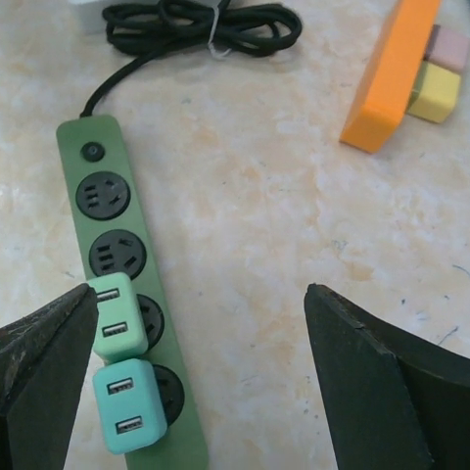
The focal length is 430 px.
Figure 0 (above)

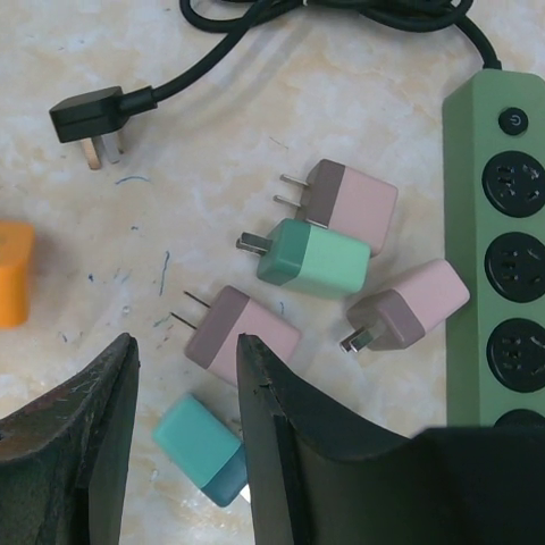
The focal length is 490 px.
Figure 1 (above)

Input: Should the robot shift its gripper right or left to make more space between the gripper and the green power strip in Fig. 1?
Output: left
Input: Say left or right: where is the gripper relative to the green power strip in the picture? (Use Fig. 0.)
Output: right
